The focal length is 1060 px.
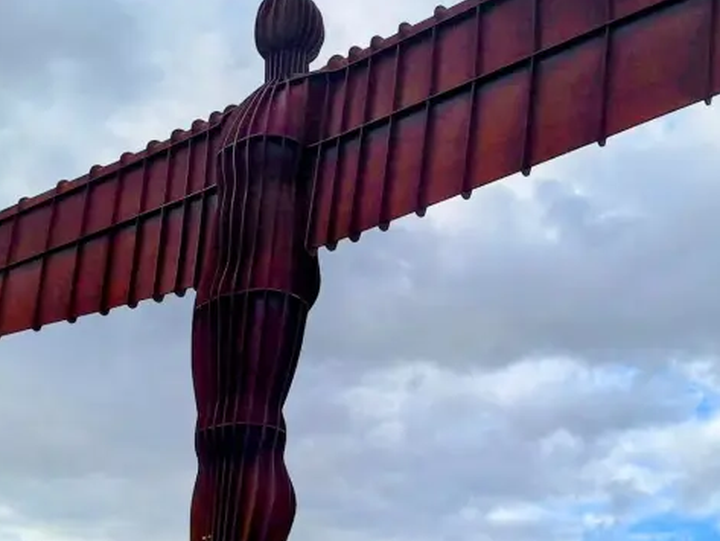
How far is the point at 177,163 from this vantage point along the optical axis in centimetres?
1615

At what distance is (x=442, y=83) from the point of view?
1343cm

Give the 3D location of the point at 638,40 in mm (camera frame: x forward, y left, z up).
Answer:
(11659, -3068, 2526)

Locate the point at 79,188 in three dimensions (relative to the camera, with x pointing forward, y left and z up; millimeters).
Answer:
(17283, 4488, 1309)

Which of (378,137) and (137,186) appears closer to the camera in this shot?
(378,137)

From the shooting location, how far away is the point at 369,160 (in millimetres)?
13882

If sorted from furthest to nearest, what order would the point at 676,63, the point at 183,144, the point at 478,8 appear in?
the point at 183,144, the point at 478,8, the point at 676,63

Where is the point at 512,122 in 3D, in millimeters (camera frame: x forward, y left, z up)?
(12494, -1796, 1736)

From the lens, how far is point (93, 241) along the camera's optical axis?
16686 millimetres

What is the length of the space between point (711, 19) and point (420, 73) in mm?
3946

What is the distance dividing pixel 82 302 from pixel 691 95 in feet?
32.0

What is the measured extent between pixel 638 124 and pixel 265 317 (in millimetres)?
5142

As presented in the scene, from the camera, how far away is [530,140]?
12.3m

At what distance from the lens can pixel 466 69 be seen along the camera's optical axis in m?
13.2

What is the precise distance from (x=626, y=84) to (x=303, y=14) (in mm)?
5770

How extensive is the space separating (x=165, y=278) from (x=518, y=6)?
636 cm

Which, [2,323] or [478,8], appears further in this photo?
[2,323]

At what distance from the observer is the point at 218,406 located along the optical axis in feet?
44.0

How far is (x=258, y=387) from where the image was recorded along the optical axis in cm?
1323

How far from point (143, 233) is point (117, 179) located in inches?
52.7

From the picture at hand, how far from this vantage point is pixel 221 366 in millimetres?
13505

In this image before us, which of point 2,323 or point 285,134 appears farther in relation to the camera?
point 2,323

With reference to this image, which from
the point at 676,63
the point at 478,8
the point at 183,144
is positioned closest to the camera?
the point at 676,63
